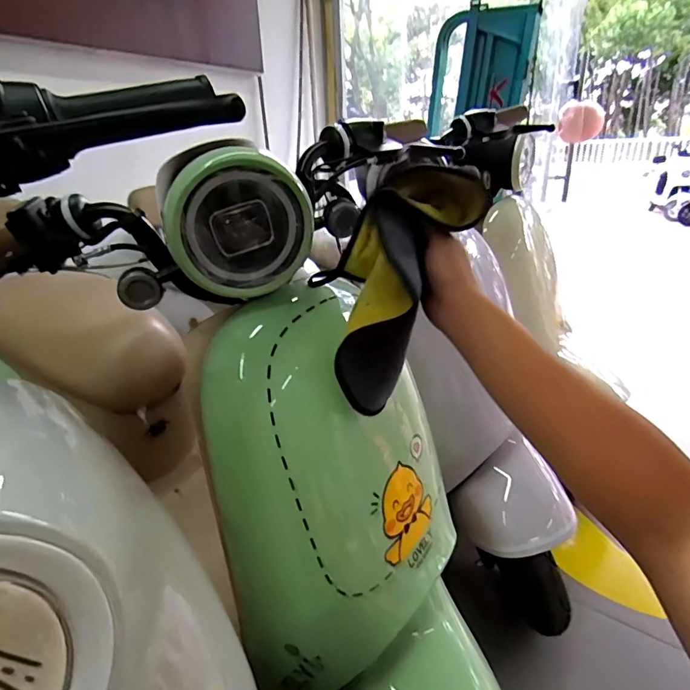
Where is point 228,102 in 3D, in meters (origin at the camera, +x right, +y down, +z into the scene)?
(-0.070, -0.146, 0.274)

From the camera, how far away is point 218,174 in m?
0.436

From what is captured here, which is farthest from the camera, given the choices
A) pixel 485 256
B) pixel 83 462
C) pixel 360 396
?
pixel 485 256

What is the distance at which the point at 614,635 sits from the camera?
1007mm

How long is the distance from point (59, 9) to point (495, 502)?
213.0 cm

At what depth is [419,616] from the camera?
671 mm

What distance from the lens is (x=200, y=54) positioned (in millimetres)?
2059

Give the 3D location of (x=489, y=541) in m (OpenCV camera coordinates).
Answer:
(0.288, 0.392, 0.908)

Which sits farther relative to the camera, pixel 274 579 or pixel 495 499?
pixel 495 499

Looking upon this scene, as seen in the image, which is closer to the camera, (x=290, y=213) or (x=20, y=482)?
(x=20, y=482)

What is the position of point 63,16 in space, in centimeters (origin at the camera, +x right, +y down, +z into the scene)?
(-101.5, -118.5, 163.8)

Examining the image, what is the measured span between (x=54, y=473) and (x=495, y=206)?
1.280 metres

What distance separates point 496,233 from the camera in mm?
1254

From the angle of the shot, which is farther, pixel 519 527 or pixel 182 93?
pixel 519 527

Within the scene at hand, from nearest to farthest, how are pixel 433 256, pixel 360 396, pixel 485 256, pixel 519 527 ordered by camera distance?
pixel 433 256
pixel 360 396
pixel 519 527
pixel 485 256

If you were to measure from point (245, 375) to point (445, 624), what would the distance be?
0.468m

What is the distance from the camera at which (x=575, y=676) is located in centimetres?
96.0

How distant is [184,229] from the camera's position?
1.474ft

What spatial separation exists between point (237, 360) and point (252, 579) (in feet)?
0.870

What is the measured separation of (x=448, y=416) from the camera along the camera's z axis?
96.3 centimetres

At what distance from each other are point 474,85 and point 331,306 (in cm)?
215.8

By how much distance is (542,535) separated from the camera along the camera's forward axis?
899 millimetres

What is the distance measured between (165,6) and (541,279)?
1.850m
